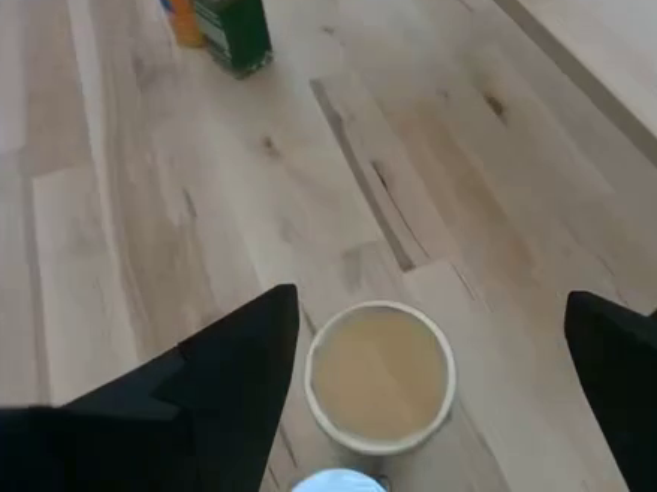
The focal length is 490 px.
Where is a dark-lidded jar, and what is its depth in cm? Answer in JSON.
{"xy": [240, 0], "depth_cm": 36.1}
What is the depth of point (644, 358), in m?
0.079
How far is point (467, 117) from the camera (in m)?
0.400
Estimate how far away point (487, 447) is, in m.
0.273
